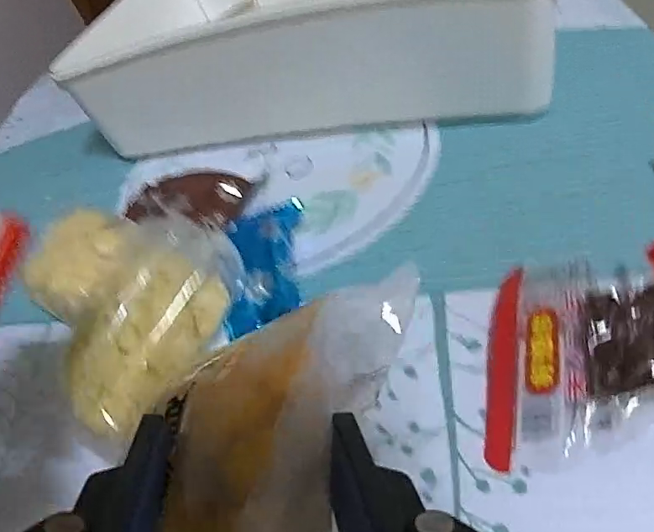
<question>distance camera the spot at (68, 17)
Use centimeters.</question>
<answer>Its depth is about 139 cm.</answer>
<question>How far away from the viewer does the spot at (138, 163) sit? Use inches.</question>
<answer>The depth is 14 in.</answer>
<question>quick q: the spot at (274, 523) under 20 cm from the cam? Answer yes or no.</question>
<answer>yes</answer>
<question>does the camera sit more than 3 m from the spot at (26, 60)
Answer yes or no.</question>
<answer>no</answer>
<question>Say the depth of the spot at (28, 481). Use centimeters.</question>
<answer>I'd estimate 20 cm.</answer>
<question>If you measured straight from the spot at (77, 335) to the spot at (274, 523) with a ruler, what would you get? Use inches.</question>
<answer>approx 6 in</answer>
